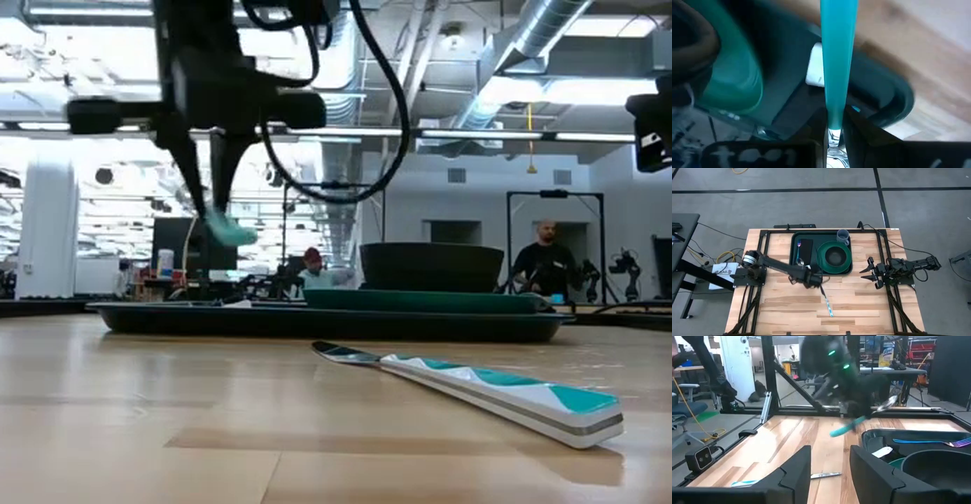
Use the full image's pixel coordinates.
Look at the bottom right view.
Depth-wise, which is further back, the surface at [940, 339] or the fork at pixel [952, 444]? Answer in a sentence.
Ranking the surface at [940, 339] and the fork at pixel [952, 444] by depth, the farther comes out as the surface at [940, 339].

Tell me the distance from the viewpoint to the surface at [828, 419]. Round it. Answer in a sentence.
In camera coordinates, the surface at [828, 419] has a depth of 74 cm.

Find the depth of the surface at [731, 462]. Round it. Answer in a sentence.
Looking through the camera, the surface at [731, 462] is about 43 cm away.

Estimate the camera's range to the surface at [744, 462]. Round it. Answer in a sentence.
The picture puts the surface at [744, 462] at a depth of 43 cm.

